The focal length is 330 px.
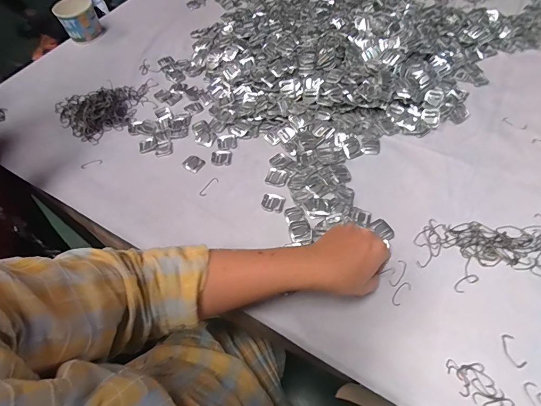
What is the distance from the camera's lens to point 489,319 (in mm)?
411

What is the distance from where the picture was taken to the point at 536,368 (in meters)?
0.380

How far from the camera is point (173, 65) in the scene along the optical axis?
0.751 metres

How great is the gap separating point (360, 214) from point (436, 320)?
0.171m

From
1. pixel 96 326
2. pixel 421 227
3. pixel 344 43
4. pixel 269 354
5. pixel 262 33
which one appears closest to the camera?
pixel 96 326

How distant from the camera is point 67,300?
0.803 feet

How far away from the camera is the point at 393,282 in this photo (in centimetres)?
44.5

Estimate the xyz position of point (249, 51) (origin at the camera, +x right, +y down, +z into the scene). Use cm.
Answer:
(-4.5, -32.0, 71.0)

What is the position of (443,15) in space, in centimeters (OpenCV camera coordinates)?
(39.0, -42.1, 75.0)

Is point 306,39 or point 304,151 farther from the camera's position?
point 306,39

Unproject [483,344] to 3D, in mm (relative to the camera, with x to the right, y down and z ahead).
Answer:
(254, 169, 397)

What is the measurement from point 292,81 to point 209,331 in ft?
1.492

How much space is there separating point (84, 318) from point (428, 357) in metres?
0.369

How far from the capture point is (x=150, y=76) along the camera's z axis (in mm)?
739

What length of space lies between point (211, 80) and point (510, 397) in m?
0.701

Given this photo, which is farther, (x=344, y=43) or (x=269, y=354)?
(x=344, y=43)

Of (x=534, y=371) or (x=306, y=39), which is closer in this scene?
(x=534, y=371)

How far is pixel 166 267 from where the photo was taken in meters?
0.337

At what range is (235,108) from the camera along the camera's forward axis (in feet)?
2.114

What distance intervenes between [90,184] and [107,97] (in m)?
0.200

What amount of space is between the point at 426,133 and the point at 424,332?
34.0 cm

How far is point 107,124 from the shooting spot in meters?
0.659

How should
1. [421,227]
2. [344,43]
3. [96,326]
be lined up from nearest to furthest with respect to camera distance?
1. [96,326]
2. [421,227]
3. [344,43]
